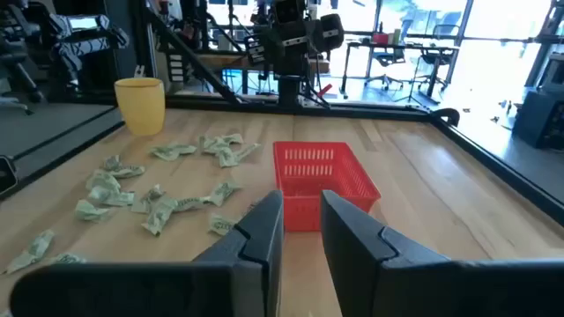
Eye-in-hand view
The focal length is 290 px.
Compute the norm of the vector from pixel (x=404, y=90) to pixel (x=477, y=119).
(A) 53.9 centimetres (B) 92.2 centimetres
(B) 92.2 centimetres
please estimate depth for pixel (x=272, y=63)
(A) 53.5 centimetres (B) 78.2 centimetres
(A) 53.5 centimetres
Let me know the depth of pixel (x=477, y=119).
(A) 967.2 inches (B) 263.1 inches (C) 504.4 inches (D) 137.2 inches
(D) 137.2 inches
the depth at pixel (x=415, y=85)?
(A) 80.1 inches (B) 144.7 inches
(B) 144.7 inches
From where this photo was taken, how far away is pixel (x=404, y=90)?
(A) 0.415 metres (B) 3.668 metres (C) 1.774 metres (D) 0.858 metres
(B) 3.668 metres
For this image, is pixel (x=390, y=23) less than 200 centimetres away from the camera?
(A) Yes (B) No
(B) No
